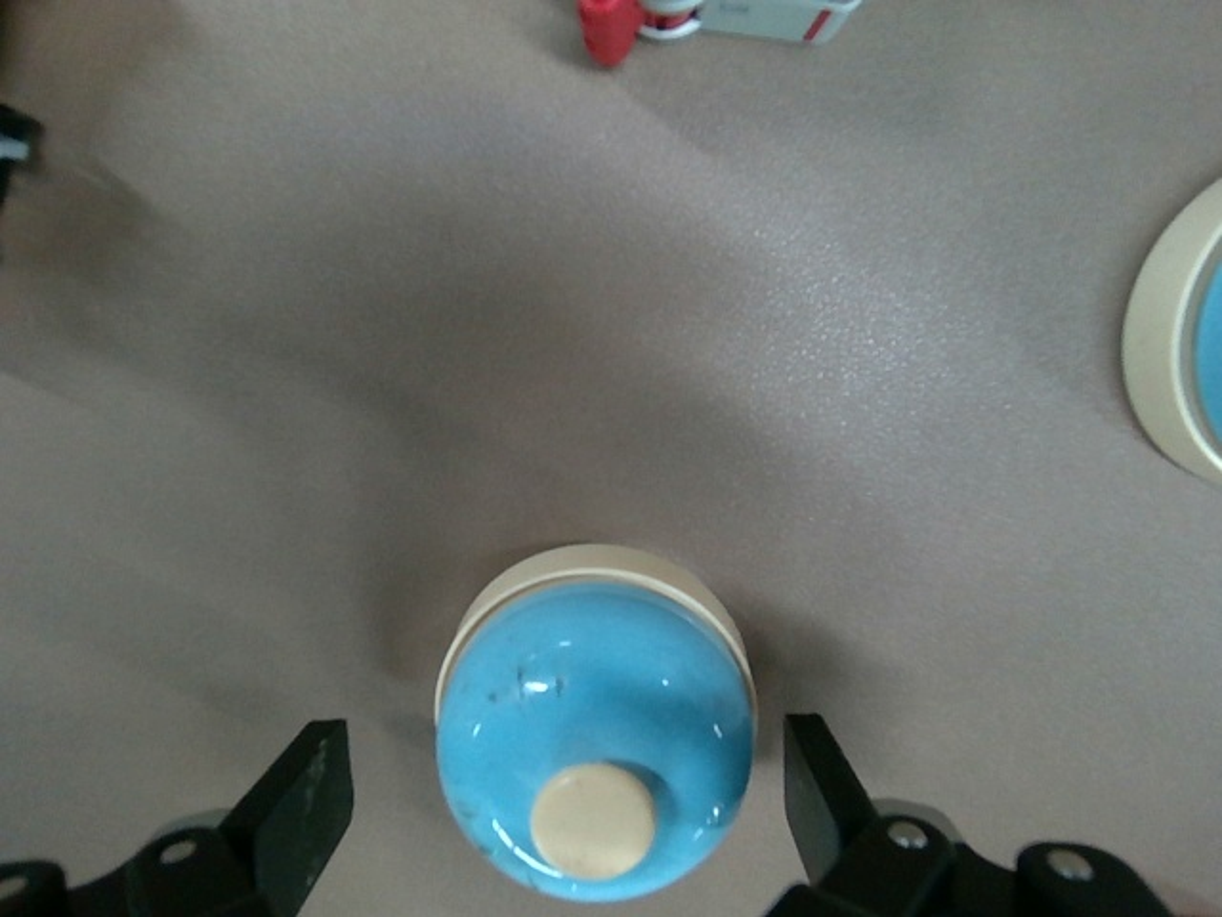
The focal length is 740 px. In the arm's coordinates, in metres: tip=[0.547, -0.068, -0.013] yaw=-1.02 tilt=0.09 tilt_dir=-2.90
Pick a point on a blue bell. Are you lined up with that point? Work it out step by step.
Blue bell: at (587, 726)
Spot straight below the gripper: (566, 730)
Error right in the image ≈ 0.008 m
Error up in the image ≈ 0.026 m
Image right, in the arm's axes = (cos(yaw), sin(yaw)) = (cos(-1.02), sin(-1.02)) = (0.523, -0.852)
Image up, in the arm's axes = (-sin(yaw), cos(yaw)) = (0.852, 0.523)
Move = error right × image right + error up × image up = 0.008 × (0.523, -0.852) + 0.026 × (0.852, 0.523) = (0.026, 0.007) m
Target = tip + move = (0.547, -0.068) + (0.026, 0.007) = (0.573, -0.061) m
Length of the move = √(0.026² + 0.007²) = 0.027 m
Lined up (within 0.02 m)? 0.027 ≥ 0.02, so no
